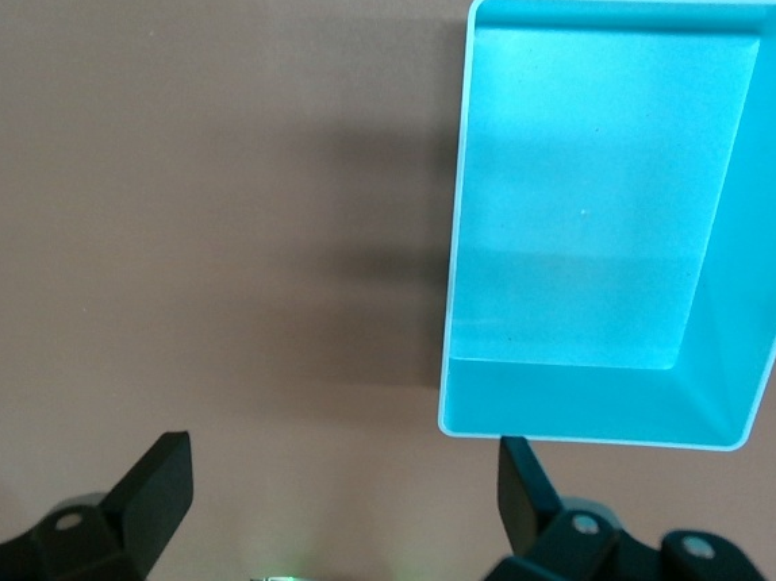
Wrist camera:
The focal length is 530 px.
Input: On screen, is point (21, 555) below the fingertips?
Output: Yes.
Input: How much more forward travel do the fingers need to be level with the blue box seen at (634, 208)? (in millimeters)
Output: 290 mm.
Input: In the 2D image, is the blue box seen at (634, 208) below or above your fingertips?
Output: Above.
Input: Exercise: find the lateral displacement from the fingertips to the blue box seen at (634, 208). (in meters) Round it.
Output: 0.23 m right.
